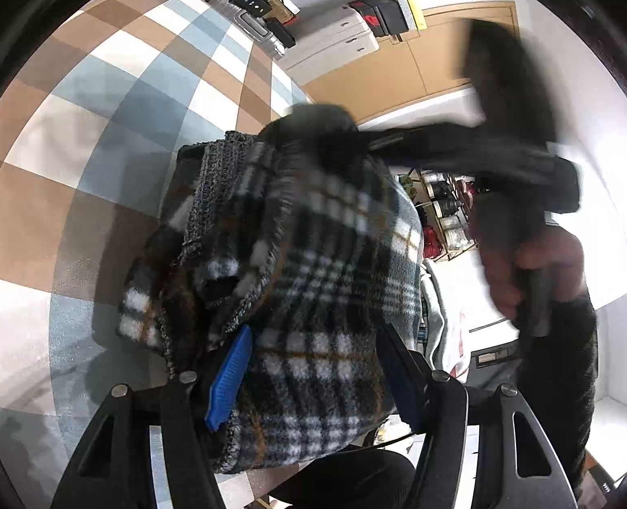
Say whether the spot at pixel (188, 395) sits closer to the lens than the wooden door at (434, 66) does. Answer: yes
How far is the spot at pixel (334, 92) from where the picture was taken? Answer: 1.80 m, roughly.
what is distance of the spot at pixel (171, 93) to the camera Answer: Depth: 0.16 m.
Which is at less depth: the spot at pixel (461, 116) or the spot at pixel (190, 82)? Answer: The spot at pixel (190, 82), by the look of it.
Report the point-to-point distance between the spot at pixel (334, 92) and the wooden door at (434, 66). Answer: Looks like 0.92 m.
